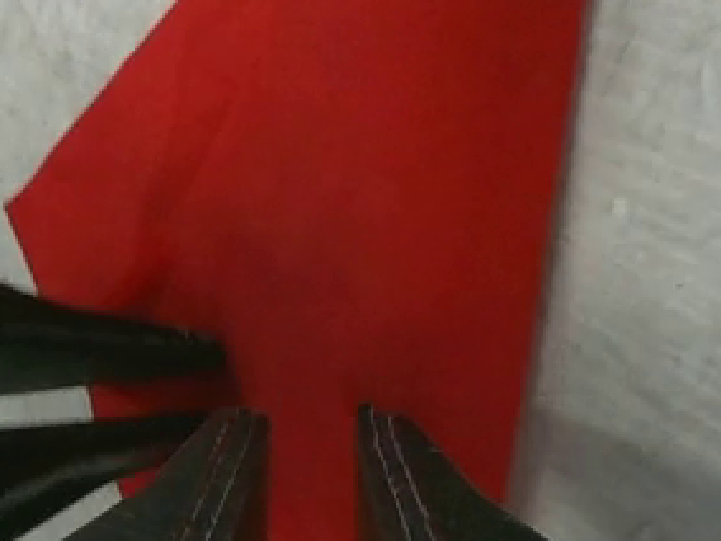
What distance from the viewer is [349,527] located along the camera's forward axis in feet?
0.61

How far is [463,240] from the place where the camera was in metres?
0.17

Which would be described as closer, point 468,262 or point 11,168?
point 468,262

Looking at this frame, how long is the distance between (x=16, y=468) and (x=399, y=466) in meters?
0.08

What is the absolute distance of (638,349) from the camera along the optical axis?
15.0cm

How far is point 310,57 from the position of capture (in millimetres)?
180

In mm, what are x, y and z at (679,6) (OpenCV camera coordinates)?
(44, -37, 142)

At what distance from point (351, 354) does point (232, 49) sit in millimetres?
66

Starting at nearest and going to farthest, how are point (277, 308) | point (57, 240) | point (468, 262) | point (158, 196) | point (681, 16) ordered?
point (681, 16) < point (468, 262) < point (277, 308) < point (158, 196) < point (57, 240)

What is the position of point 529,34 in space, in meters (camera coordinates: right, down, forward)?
(0.026, -0.036, 0.155)

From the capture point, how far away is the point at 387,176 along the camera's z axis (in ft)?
0.56

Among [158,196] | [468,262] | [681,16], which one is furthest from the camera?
[158,196]

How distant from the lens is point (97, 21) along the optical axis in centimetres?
23.1

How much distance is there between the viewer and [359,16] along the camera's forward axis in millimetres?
172

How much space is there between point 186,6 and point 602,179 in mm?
100

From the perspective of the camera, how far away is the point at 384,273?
0.17 m

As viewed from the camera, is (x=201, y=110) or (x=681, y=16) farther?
(x=201, y=110)

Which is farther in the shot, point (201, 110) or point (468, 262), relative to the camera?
point (201, 110)

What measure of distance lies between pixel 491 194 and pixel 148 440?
7.8cm

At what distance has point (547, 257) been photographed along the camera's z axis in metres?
0.16

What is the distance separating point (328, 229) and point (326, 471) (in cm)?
4.6

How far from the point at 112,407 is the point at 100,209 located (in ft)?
0.15

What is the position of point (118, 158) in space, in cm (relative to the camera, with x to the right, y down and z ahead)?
(-5.5, -2.5, 22.7)
